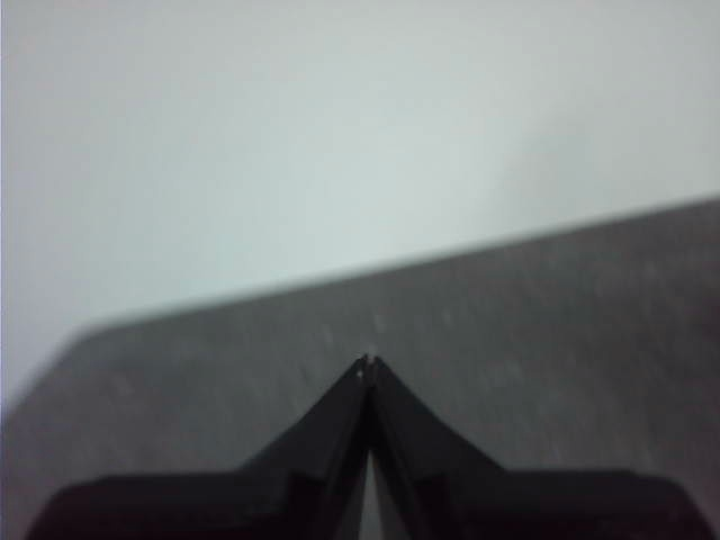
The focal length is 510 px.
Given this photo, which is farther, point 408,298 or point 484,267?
point 484,267

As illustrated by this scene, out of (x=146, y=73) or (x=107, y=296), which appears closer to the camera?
(x=146, y=73)

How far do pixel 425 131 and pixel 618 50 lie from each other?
0.969 feet

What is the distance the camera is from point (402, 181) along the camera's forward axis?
76.4 centimetres

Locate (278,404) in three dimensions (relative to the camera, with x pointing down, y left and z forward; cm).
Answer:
(13.2, 8.9, 50.6)

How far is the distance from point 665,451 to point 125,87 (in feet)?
2.36

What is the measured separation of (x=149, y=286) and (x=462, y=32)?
1.912 feet

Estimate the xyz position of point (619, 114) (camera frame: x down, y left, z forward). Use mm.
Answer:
(-234, -373, 765)

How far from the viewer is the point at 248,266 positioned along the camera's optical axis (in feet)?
2.56

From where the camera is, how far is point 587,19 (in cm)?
71.3

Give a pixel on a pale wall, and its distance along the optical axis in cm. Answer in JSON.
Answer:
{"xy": [336, 135], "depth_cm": 72.9}

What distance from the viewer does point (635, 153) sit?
31.14 inches

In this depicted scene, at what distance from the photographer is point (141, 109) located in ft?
2.26

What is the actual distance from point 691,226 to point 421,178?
0.40 meters

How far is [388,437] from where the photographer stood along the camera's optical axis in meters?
0.09

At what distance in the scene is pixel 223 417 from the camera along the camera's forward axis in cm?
50.2

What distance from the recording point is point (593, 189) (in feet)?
2.64

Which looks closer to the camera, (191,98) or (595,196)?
(191,98)
